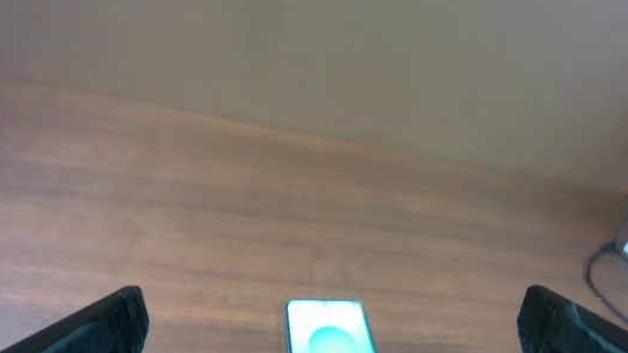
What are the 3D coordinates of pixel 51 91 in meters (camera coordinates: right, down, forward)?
(-0.366, -0.119, 0.552)

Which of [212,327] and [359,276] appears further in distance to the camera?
[359,276]

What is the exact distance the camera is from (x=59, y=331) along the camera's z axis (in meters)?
0.072

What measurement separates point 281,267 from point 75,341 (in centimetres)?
30.5

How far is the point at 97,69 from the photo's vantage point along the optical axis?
0.567 meters

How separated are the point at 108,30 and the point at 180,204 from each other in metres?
0.299

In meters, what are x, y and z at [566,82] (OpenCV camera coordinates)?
(0.431, -0.160, 0.622)

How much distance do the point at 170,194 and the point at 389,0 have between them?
394mm

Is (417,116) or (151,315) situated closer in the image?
(151,315)

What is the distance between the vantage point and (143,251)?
0.349m

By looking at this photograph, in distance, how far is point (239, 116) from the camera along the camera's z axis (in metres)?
0.620

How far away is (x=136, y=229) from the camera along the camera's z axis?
0.369m

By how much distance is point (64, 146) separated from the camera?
0.452m

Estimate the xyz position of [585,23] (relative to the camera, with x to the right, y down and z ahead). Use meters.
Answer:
(0.427, -0.241, 0.569)

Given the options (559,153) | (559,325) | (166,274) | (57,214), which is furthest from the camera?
(559,153)

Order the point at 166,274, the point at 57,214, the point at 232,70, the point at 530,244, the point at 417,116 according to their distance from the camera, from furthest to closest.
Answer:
1. the point at 417,116
2. the point at 232,70
3. the point at 530,244
4. the point at 57,214
5. the point at 166,274

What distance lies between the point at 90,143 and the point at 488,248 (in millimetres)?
507

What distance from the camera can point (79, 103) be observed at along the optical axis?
0.544 metres

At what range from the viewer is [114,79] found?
1.893 ft

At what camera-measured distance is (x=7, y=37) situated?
537 mm

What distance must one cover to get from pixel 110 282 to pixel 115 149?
21.0 cm

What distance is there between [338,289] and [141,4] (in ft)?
1.489

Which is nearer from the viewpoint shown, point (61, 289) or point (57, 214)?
point (61, 289)
